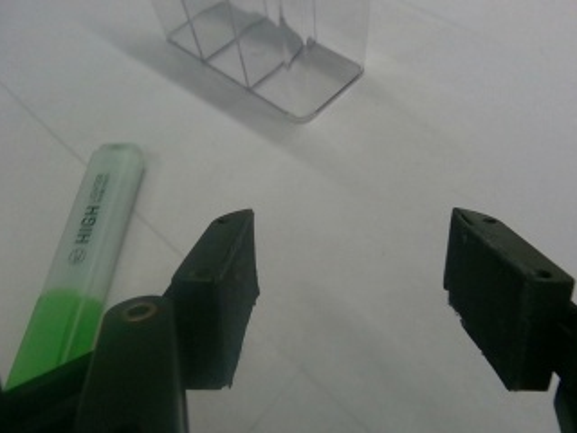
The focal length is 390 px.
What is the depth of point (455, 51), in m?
0.24
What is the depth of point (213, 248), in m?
0.08
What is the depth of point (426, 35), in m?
0.25
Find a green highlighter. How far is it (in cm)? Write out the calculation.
Pixel: (60, 331)
Edges: (54, 260), (110, 281)
Apparent span = sqrt((110 - 54)^2 + (281 - 260)^2) = 60 px
True span ≈ 2.4 cm
Depth = focal length * true span / apparent span = 390 * 2.4 / 60 = 15.6 cm
